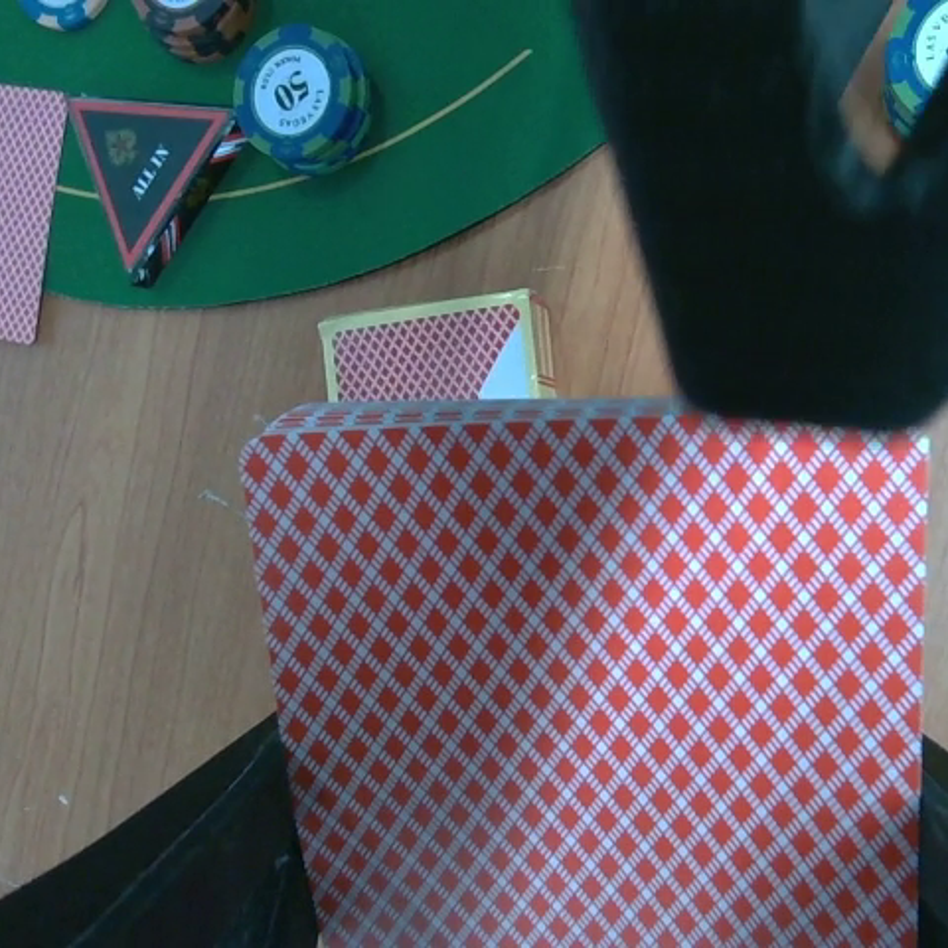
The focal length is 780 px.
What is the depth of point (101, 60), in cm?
26.2
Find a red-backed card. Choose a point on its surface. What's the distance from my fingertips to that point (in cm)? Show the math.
Where the fingertips would meet: pixel (590, 756), depth ≈ 9.5 cm
Red-backed card: pixel (595, 646), depth ≈ 7.2 cm
Forward = object depth - fingertip depth = 7.2 - 9.5 = -2.3 cm
Right of the fingertips ≈ 0.0 cm
Down from the fingertips ≈ -1.9 cm
Straight-line distance = √(forward² + right² + down²) = √((-2.3)² + 0.0² + (-1.9)²) = 3.0 cm
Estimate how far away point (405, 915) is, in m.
0.06
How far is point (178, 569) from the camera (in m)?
0.27
